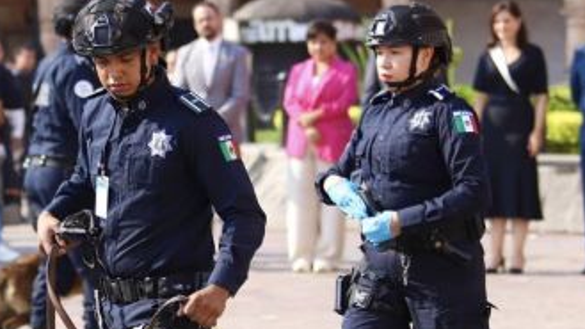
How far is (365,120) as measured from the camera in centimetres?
813

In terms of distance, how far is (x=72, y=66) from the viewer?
12520 millimetres

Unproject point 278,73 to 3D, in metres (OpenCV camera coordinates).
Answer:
(-0.19, -1.19, 33.75)

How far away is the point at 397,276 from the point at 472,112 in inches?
21.9

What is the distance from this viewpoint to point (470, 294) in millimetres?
7876

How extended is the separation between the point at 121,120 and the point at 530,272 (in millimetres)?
11061

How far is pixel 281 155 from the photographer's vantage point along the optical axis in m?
24.2

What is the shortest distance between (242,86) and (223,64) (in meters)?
0.22

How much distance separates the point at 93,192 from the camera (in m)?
7.55

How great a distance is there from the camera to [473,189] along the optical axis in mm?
7769

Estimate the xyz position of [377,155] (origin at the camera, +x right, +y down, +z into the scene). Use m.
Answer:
(0.27, -0.03, 8.00)

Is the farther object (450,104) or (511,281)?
(511,281)

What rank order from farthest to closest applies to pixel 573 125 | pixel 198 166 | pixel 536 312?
pixel 573 125, pixel 536 312, pixel 198 166

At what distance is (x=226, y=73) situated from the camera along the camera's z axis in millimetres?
18139

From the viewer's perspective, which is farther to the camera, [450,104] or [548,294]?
[548,294]

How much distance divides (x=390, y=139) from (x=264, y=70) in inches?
1025

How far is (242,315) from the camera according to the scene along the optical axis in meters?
15.1

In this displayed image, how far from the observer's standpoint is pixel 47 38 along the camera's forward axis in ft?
165

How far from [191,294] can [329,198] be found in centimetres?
110

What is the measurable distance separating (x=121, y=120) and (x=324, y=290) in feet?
31.5

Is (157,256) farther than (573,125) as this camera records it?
No

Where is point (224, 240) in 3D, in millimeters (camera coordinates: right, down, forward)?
(-187, 212, 7099)

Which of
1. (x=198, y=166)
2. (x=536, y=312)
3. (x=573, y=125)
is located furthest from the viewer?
(x=573, y=125)
